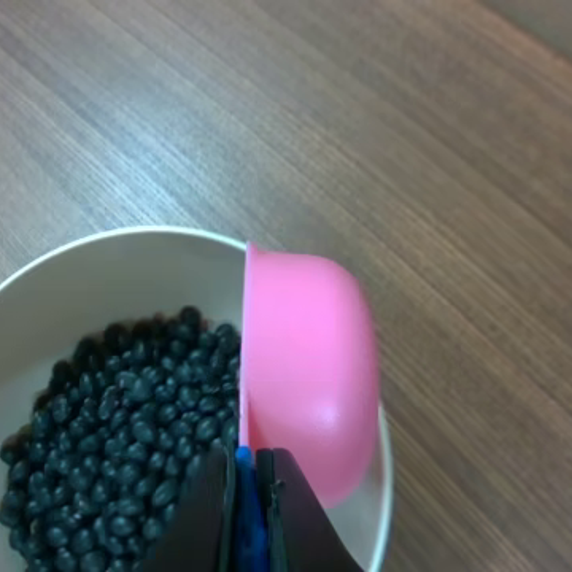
Seen from the camera, the pink scoop lies at a depth of 0.121 metres.
The horizontal and vertical correction to target the pink scoop is 0.013 metres right and 0.003 metres up.
